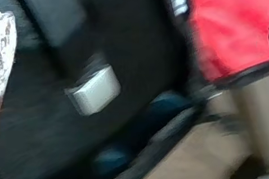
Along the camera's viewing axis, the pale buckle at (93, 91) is 24.6cm out.
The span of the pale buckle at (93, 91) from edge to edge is 3.4cm.
